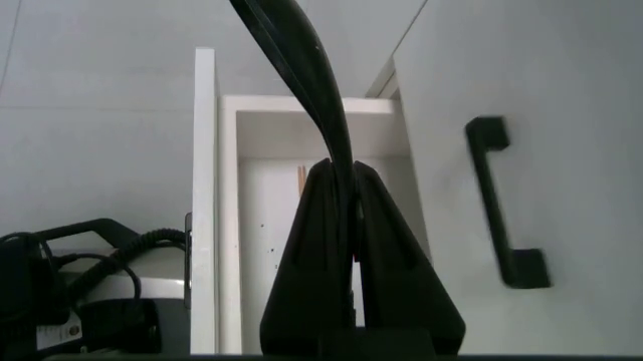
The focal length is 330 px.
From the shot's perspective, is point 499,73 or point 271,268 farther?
point 271,268

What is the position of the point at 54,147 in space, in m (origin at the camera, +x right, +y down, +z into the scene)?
(-0.625, -0.081, 0.774)

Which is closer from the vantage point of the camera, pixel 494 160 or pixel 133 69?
pixel 494 160

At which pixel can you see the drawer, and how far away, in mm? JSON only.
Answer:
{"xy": [205, 201], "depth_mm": 262}

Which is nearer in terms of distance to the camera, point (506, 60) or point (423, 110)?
point (506, 60)

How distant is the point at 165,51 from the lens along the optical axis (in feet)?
2.898

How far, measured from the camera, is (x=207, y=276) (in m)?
0.245

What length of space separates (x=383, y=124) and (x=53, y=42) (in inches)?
37.40

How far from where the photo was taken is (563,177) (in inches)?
6.83

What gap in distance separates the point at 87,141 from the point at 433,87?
823 millimetres

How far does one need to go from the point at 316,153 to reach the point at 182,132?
1.617 feet

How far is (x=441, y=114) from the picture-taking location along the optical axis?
28.0cm

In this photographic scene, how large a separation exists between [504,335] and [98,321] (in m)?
0.555

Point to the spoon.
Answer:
(292, 55)

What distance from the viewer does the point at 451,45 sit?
10.36 inches

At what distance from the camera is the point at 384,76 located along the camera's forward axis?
39.7 centimetres

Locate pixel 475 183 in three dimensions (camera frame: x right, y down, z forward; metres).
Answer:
(0.116, 0.001, 0.243)

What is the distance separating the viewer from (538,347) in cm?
19.4

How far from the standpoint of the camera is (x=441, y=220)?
11.25 inches
